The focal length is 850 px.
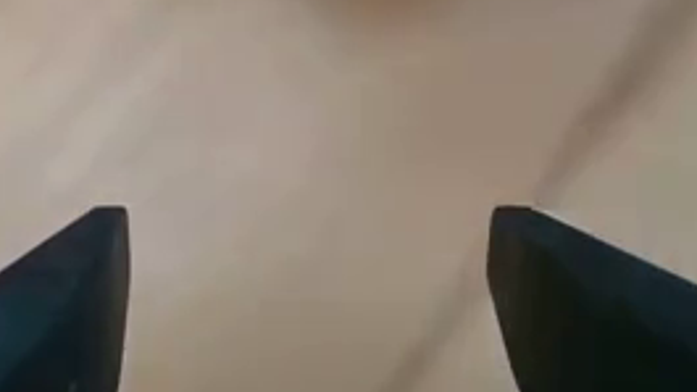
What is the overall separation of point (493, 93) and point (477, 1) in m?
0.026

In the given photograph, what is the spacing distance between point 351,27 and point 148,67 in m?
0.055

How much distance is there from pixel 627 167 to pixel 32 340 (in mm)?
188

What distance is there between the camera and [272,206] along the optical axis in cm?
21.8

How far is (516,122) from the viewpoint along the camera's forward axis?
228 mm

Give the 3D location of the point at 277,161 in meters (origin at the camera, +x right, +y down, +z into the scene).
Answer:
(-0.019, -0.009, 0.220)

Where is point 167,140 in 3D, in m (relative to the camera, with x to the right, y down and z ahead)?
(-0.047, -0.014, 0.217)

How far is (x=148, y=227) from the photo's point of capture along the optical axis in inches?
8.43

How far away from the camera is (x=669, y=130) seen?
232 mm

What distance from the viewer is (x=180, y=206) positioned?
21.6 cm

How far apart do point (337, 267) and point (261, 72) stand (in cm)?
5.4

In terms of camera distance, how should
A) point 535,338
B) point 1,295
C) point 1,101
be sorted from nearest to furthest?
point 1,295, point 535,338, point 1,101

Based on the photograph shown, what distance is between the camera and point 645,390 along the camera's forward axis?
0.077m

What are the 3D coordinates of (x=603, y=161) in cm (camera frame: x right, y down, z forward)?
(6.4, -0.9, 22.9)

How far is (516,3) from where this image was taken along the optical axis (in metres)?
0.232

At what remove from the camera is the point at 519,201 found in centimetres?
22.5

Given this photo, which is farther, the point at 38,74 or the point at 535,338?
the point at 38,74

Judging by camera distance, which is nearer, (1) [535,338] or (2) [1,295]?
(2) [1,295]

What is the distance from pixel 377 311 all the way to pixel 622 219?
6.6 centimetres

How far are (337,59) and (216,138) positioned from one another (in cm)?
3.8

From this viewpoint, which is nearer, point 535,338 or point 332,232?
point 535,338

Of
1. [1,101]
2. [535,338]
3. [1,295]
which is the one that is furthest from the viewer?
[1,101]

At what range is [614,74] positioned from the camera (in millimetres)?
233
